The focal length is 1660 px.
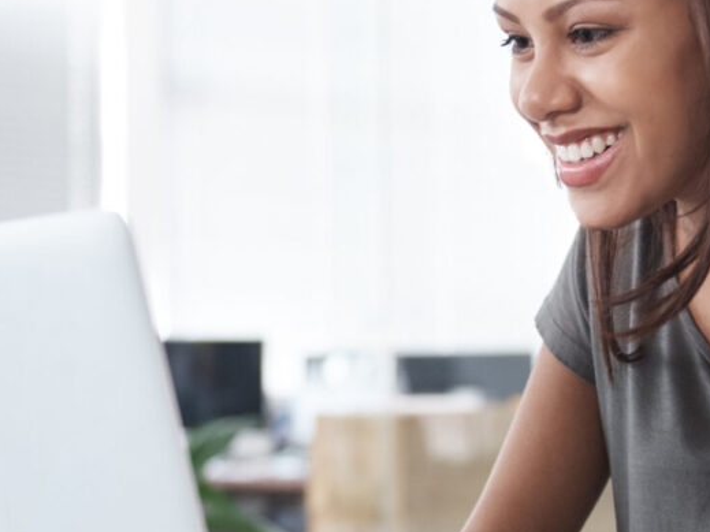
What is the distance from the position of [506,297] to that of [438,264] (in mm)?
234

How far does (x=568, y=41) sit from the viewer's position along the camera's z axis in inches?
42.2

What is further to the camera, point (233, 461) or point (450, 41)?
point (233, 461)

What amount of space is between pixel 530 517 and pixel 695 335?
0.18 metres

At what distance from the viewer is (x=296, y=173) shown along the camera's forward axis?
149 inches

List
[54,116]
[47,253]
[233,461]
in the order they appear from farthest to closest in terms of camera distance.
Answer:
[233,461] → [54,116] → [47,253]

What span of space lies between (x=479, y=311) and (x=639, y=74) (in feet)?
9.40

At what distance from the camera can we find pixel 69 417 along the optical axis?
697 mm

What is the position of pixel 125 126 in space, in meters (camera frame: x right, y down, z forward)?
(-0.50, -0.31, 3.71)

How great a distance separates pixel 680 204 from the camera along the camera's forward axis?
1.14m

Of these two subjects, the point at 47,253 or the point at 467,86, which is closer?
the point at 47,253

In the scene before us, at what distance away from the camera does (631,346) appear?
3.97ft

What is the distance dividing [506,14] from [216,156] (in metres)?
2.80

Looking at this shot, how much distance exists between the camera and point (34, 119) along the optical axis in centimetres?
349

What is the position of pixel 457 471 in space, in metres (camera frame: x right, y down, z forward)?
(0.23, 0.46, 3.71)

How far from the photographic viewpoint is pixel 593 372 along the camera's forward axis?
125 centimetres

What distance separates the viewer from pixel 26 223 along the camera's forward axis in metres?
0.73

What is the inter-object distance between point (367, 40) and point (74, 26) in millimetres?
646

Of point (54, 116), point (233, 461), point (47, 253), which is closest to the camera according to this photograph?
point (47, 253)

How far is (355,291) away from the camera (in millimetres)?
3720

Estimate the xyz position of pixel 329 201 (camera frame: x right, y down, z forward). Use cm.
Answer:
(-6, -14, 373)

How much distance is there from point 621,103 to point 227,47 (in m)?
3.06

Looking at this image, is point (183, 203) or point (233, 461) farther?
point (233, 461)
